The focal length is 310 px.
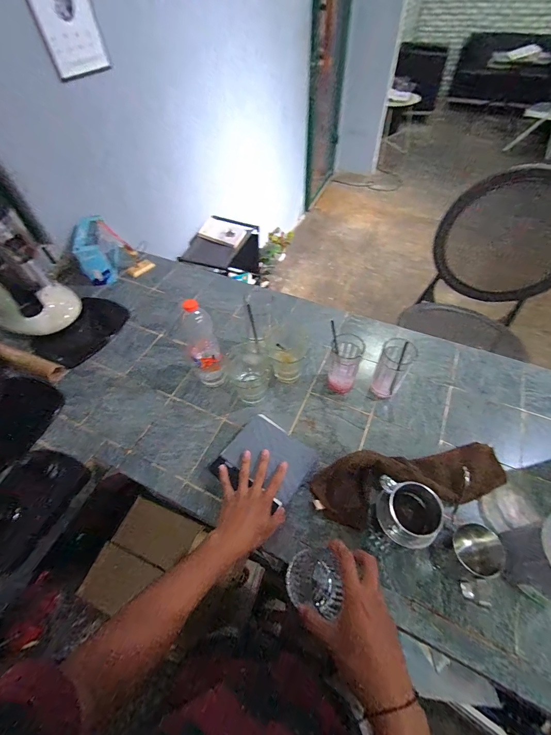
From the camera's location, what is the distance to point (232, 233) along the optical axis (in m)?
1.615

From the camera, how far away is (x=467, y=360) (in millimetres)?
772

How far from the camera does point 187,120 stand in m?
1.537

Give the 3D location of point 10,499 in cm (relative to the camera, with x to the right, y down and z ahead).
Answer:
(-54.5, 27.2, 62.8)

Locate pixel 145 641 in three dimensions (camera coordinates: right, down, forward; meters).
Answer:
(-0.164, 0.344, 0.384)

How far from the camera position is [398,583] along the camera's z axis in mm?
513

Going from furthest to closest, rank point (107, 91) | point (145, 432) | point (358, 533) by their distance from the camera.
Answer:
point (107, 91) > point (145, 432) > point (358, 533)

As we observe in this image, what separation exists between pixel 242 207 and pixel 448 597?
235.6 cm

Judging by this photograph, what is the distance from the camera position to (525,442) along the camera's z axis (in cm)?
64.3

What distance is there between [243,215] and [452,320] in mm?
1674

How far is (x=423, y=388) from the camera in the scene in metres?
0.722

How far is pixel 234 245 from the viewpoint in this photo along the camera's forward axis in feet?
5.306

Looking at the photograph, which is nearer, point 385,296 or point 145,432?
point 145,432

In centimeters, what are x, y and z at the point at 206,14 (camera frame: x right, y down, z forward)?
(-31.1, -159.2, 138.0)

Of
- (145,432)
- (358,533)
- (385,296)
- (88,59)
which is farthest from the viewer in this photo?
(385,296)

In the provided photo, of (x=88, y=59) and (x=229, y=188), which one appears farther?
(x=229, y=188)

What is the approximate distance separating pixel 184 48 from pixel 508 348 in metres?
1.863

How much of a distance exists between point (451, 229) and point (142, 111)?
1.327 meters

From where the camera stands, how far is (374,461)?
1.971ft

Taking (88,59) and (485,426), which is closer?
(485,426)

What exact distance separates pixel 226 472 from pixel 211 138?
6.258 ft

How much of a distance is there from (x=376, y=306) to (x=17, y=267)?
2317 mm

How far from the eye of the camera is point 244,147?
198.2 cm
